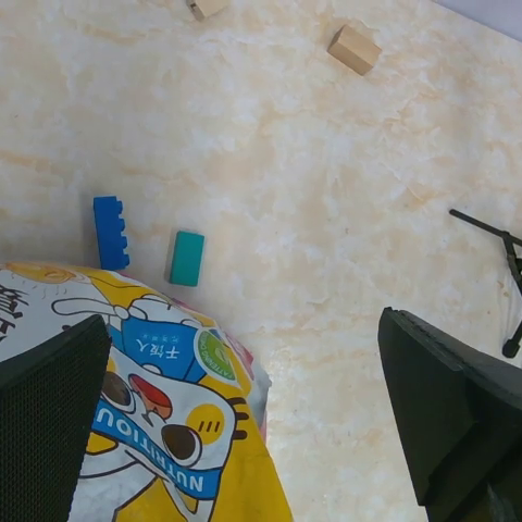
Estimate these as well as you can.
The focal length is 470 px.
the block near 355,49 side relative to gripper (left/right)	right
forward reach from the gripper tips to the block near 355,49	42.0 cm
